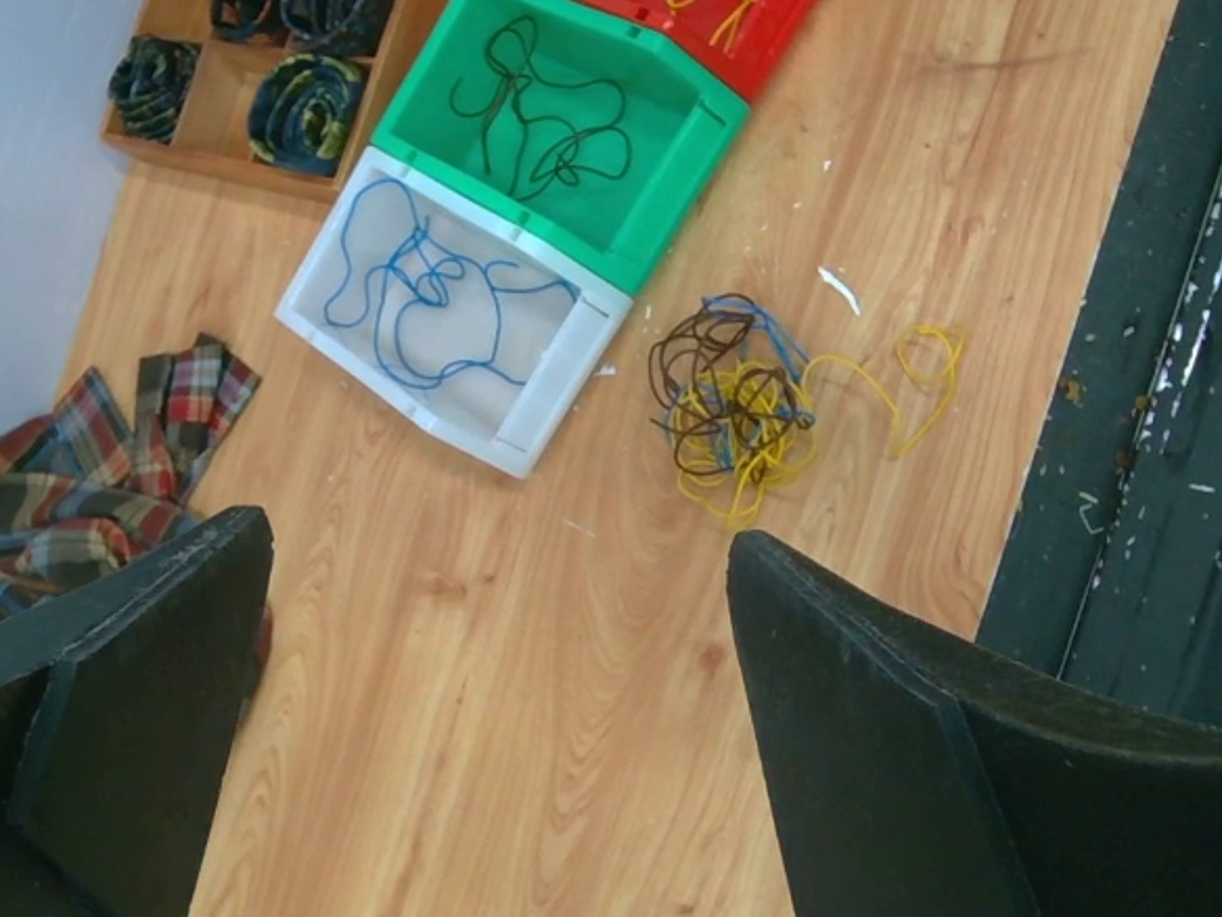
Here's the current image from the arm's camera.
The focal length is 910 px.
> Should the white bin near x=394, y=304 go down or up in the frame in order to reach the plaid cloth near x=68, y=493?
down
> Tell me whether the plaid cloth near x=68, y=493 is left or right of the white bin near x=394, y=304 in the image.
left
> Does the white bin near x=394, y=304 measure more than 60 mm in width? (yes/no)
yes
